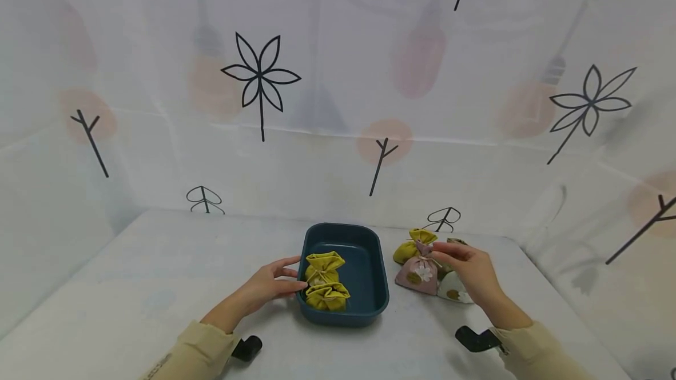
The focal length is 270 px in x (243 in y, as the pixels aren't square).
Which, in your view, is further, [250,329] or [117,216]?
[117,216]

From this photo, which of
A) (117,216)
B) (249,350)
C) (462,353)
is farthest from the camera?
(117,216)

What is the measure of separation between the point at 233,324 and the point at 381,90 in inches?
19.53

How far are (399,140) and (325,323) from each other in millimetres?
412

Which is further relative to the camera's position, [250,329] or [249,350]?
[250,329]

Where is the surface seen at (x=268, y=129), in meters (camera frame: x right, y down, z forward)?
(-0.144, -0.140, 0.551)

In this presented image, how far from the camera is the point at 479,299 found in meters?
0.411

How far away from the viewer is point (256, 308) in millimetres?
421

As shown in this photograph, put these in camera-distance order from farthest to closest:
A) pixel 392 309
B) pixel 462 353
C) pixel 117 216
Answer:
pixel 117 216, pixel 392 309, pixel 462 353

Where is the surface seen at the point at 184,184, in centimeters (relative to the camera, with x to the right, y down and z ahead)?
(-37.8, -1.5, 65.4)

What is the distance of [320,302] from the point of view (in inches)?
17.78

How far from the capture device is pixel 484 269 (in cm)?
42.3

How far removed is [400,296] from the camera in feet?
1.804

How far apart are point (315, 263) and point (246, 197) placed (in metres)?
0.300

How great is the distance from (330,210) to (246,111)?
0.332 metres

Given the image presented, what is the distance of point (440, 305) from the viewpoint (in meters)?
0.533

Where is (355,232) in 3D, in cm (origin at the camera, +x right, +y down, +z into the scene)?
(4.3, 11.3, 64.6)

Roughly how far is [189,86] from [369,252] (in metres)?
0.533

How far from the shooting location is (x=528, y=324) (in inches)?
14.42

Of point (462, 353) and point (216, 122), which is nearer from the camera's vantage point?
point (462, 353)

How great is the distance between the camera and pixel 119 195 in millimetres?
642

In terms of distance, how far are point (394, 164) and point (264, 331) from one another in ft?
1.445

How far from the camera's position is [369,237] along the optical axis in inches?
25.06
